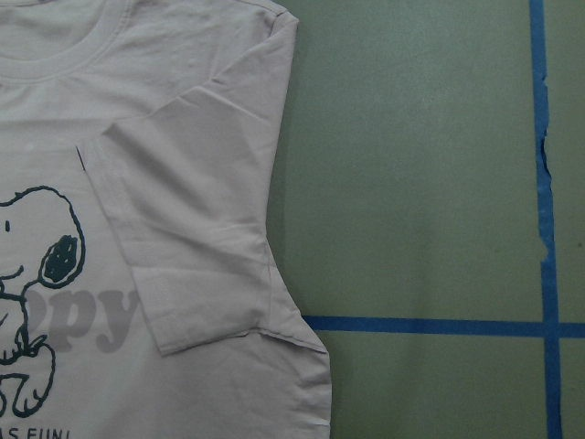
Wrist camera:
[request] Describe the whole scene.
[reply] A pale T-shirt with a cartoon dog printed on the front lies on a green surface, partly cut off by the left edge of the photo. Its visible sleeve is folded inward across the front. Blue tape lines cross on the bare surface to the right.
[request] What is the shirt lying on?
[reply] A green surface with blue tape lines
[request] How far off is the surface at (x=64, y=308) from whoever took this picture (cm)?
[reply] 31.2
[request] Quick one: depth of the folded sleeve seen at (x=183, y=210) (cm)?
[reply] 31.3
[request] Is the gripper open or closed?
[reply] No gripper is visible in the photo, so its state can't be told.
